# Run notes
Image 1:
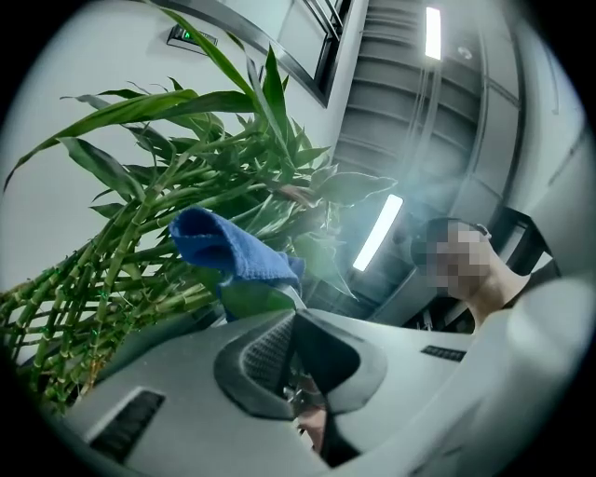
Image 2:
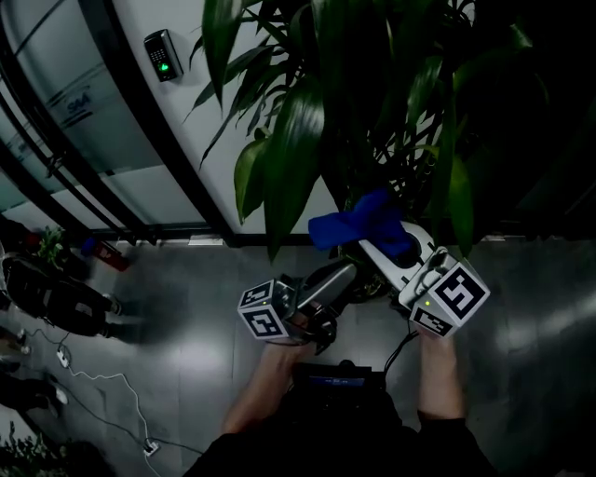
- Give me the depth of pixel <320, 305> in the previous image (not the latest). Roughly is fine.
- ~377 cm
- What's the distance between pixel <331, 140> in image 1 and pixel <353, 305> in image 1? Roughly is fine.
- ~356 cm
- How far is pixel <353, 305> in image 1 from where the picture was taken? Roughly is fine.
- ~320 cm
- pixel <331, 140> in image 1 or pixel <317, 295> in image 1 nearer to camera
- Pixel <331, 140> in image 1
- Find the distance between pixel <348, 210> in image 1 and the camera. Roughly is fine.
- ~247 cm
